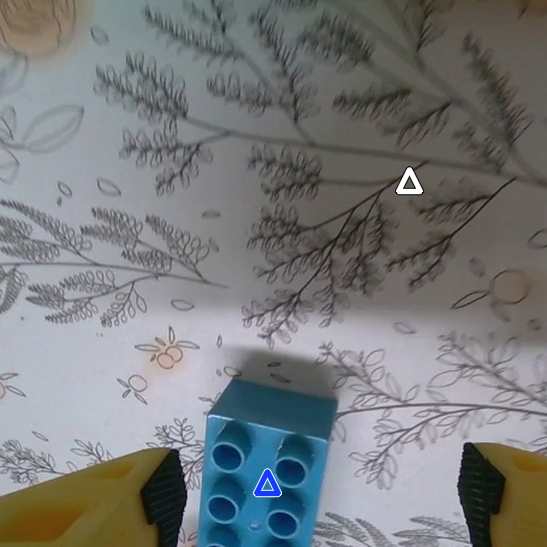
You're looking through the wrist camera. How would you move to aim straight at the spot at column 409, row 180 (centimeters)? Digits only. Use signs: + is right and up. 2.1, 4.7
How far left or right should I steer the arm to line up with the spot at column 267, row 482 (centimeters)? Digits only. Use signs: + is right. -1.4
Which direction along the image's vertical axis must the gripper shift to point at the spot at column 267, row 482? down
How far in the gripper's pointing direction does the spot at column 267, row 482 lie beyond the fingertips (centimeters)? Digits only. 1.8
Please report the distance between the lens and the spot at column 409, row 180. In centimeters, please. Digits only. 11.2
